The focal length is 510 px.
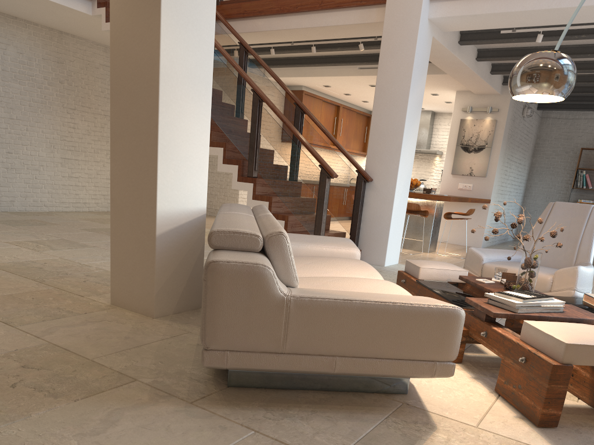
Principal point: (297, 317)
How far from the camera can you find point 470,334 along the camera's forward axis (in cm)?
297

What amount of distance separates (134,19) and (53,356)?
6.56ft

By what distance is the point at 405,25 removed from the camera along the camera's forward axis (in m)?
5.72

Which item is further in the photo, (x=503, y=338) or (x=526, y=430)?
(x=503, y=338)

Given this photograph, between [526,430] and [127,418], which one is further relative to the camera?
[526,430]

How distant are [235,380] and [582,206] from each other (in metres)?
3.82

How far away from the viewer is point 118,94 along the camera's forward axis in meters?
3.14

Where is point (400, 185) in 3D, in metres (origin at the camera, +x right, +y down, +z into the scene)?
(1.27, -1.61, 6.21)

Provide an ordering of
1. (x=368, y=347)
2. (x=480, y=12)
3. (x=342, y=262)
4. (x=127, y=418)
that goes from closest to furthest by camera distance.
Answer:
(x=127, y=418)
(x=368, y=347)
(x=342, y=262)
(x=480, y=12)

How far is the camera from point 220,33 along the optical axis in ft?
23.1

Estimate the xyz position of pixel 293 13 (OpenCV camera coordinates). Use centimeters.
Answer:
(-4, -401, 668)

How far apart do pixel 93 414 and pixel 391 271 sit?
460cm

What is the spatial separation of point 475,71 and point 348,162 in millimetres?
6281

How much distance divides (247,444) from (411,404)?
88 centimetres

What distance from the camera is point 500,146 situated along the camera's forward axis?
9.22 metres

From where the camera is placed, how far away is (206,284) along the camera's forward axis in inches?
78.8

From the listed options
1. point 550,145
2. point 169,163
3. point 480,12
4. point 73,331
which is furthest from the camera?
point 550,145

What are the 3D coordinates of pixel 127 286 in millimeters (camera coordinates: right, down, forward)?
(-1144, -203, 3409)

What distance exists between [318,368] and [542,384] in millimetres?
1019

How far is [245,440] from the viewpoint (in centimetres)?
193

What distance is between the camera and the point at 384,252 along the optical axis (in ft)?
20.8

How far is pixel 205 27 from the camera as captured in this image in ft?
10.3
